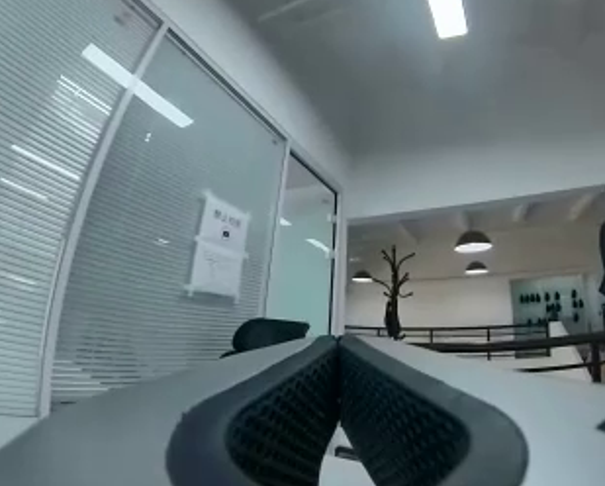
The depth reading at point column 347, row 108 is 287cm.
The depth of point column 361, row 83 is 254cm.
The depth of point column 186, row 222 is 128cm.
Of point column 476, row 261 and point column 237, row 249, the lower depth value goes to point column 237, row 249.
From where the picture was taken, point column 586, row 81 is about 174cm away.
